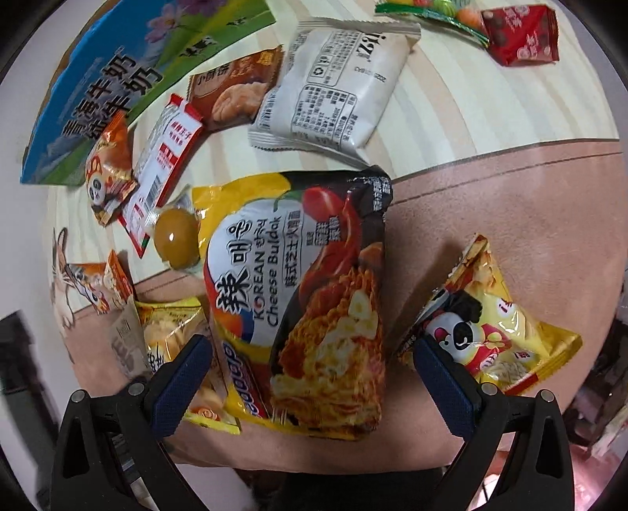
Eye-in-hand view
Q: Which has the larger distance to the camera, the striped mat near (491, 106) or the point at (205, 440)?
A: the point at (205, 440)
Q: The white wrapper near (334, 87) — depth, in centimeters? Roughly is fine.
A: 10 centimeters
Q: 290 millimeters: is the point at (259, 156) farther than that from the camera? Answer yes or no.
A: no
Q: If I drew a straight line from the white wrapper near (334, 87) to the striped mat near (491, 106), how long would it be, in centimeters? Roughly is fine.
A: 12 centimeters
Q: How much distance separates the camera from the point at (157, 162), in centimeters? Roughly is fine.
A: 14 centimeters
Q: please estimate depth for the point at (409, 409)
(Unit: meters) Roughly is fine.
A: 0.16 meters
